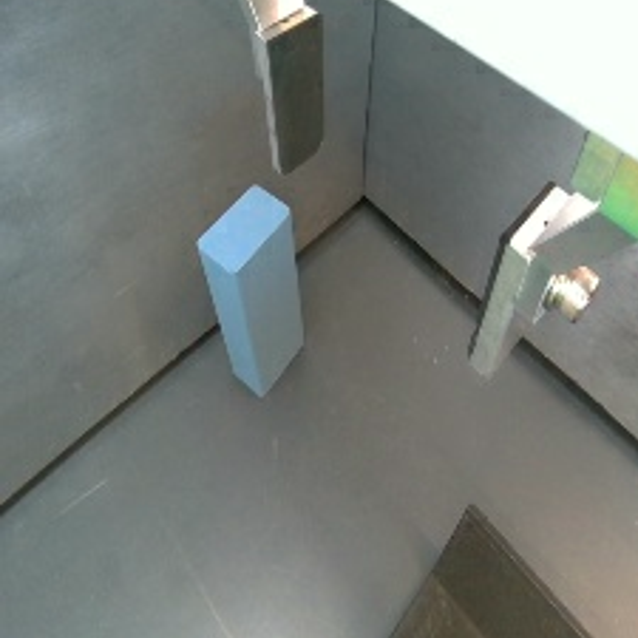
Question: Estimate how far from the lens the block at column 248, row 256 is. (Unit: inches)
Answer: Roughly 9.8 in

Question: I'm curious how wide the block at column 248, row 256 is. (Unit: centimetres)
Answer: Roughly 5.3 cm

